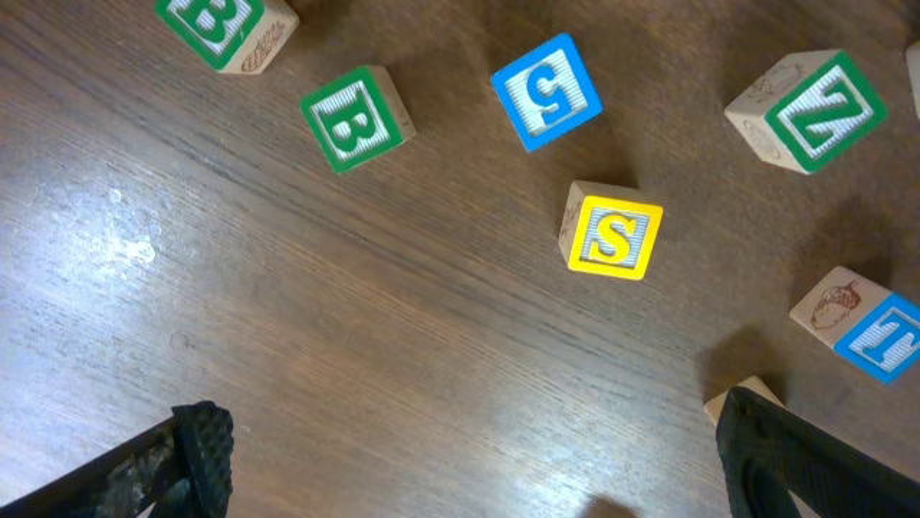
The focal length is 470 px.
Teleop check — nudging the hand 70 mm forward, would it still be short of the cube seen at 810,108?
Yes

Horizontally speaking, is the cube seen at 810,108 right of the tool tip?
Yes

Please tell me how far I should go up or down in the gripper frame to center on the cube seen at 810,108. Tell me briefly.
Looks like 49 mm up.

